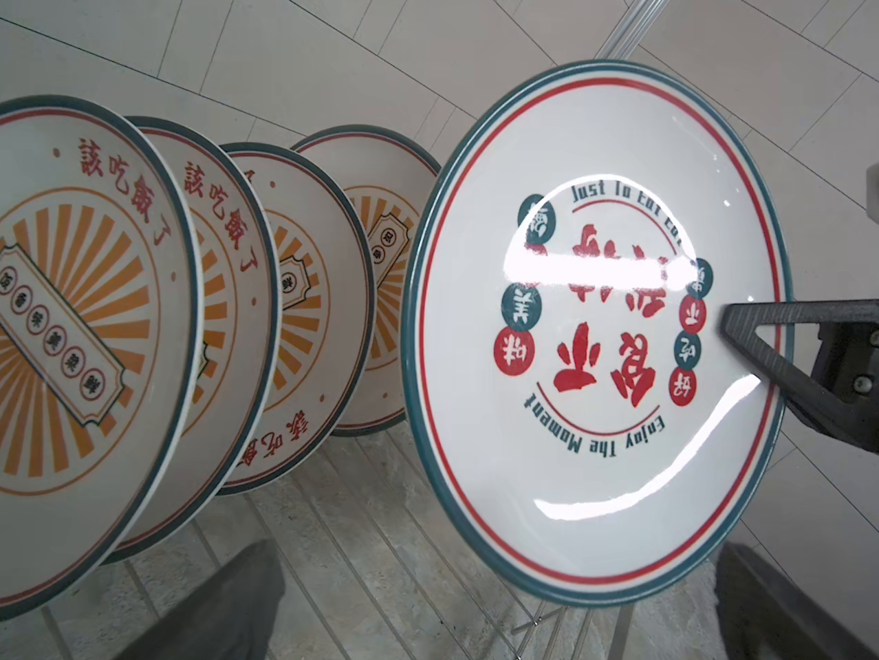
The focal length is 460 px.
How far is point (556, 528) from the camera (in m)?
0.176
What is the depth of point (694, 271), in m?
0.223
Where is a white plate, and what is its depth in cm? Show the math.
Location: (327, 312)
Edges: (297, 464), (298, 155)
Apparent size = sqrt((298 - 297)**2 + (464 - 155)**2) = 309 px
Actual size ~ 15.5 cm
Distance = focal length * actual size / apparent size = 460 * 15.5 / 309 = 23.1 cm
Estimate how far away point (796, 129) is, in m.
0.658
